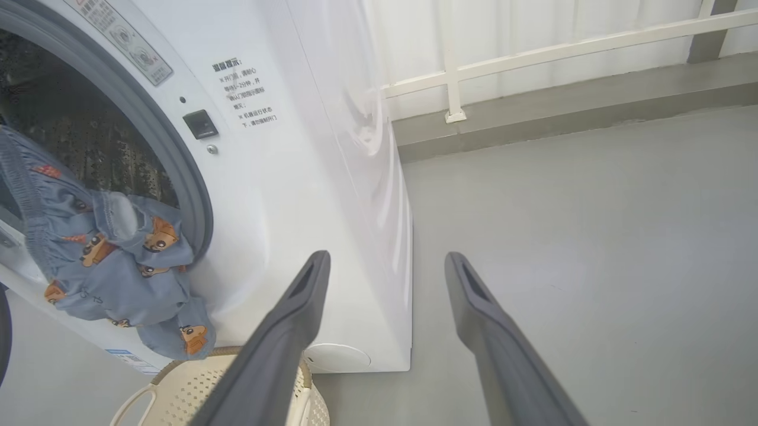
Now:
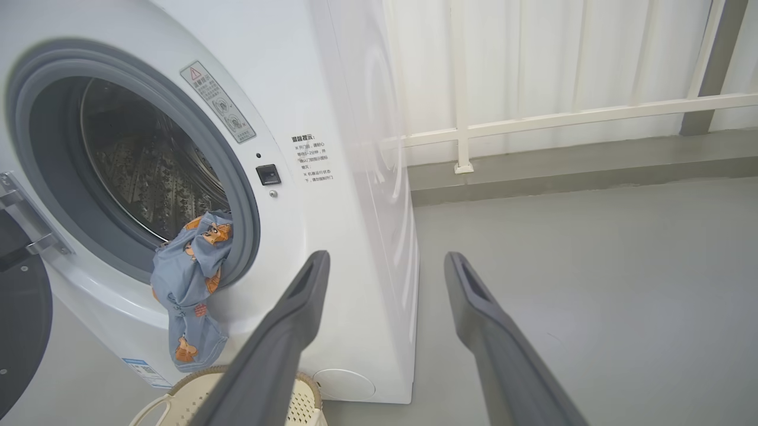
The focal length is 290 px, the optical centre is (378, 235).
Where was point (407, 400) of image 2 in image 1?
[406, 367]
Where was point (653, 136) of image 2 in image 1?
[659, 65]
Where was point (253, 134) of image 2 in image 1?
[169, 70]
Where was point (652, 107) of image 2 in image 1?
[659, 31]
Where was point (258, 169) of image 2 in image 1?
[186, 118]
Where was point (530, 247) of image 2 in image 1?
[530, 196]
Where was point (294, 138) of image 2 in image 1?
[215, 67]
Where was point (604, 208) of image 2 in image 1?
[608, 148]
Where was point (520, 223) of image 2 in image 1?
[519, 172]
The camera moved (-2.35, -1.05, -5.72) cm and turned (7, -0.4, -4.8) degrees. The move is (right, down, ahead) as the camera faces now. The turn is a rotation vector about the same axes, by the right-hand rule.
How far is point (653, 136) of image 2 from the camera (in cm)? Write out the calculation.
Match in image 1: (659, 65)
Lens distortion: too large to triangulate
Depth ≈ 112.1 cm
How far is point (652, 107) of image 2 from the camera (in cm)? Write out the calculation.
Match in image 1: (659, 31)
Lens distortion: too large to triangulate
Depth ≈ 99.5 cm
